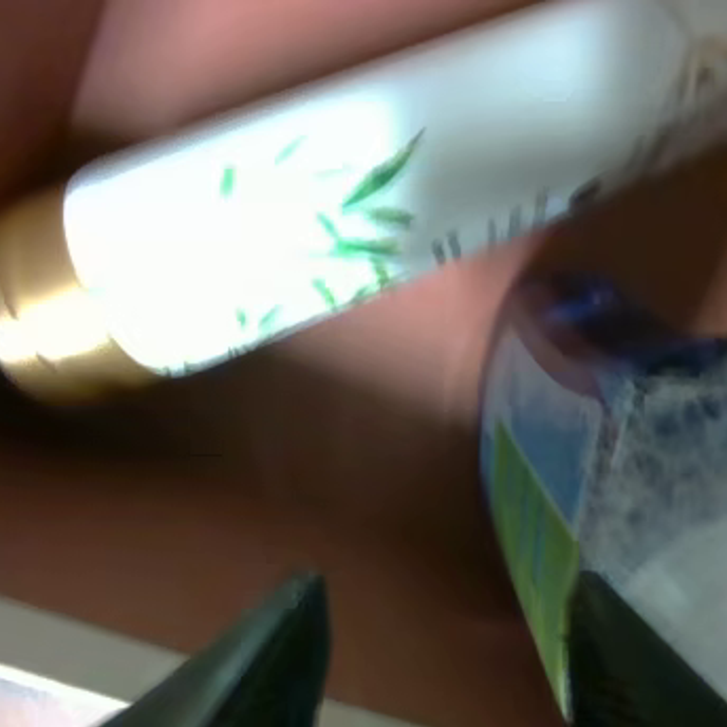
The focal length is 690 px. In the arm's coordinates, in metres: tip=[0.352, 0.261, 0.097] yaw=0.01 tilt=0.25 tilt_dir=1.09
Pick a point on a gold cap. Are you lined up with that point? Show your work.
Gold cap: pixel (32, 313)
Where the gripper would land: (395, 422)
Offset right in the picture ≈ -0.075 m
Offset up in the picture ≈ 0.038 m
Picture right, in the arm's axes = (cos(yaw), sin(yaw)) = (cos(0.01), sin(0.01)) = (1.000, 0.010)
Picture up, in the arm's axes = (-sin(yaw), cos(yaw)) = (-0.010, 1.000)
Move = offset right × picture right + offset up × picture up = -0.075 × (1.000, 0.010) + 0.038 × (-0.010, 1.000) = (-0.075, 0.037) m
New position = tip + move = (0.352, 0.261) + (-0.075, 0.037) = (0.277, 0.298) m
Length of the move = √((-0.075)² + 0.037²) = 0.084 m
Lined up (within 0.02 m)? 0.084 ≥ 0.02, so no
